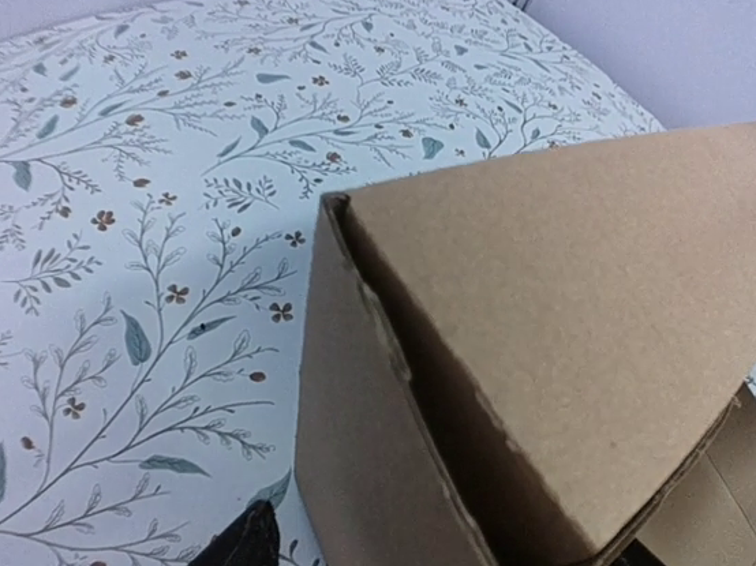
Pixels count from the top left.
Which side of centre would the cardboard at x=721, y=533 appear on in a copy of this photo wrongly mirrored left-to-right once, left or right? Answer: Left.
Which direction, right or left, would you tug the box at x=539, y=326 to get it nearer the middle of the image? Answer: Left.
